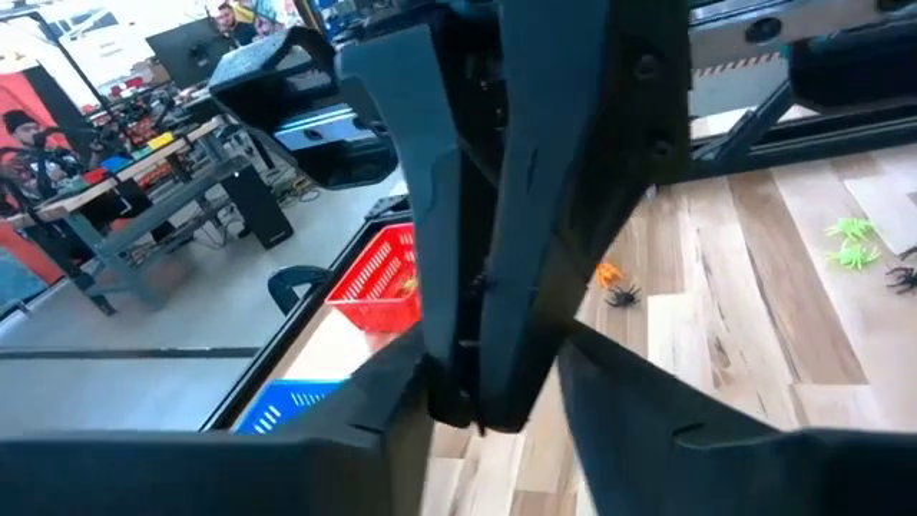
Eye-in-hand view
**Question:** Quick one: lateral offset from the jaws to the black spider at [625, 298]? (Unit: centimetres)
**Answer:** 14.1 cm right

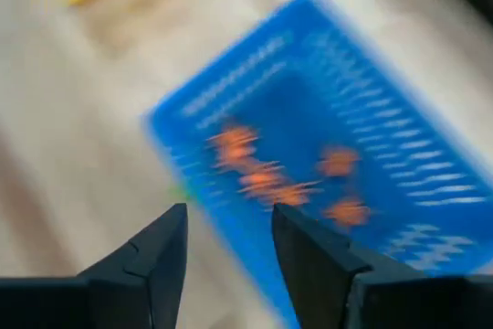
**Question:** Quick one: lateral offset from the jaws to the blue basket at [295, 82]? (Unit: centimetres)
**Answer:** 5.0 cm right

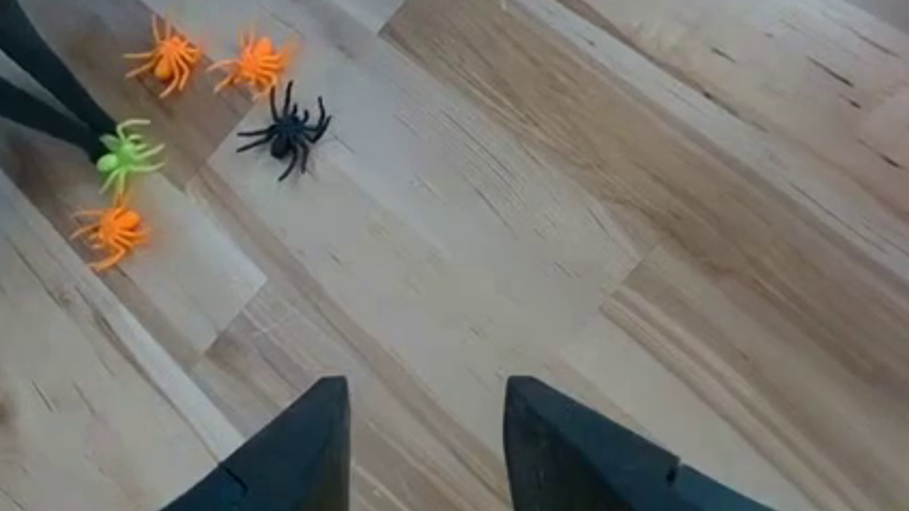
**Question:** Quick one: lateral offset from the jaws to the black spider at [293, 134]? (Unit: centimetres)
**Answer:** 3.7 cm left

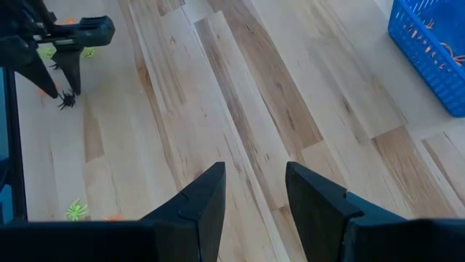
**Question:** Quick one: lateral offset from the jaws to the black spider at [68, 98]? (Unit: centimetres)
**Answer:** 27.0 cm left

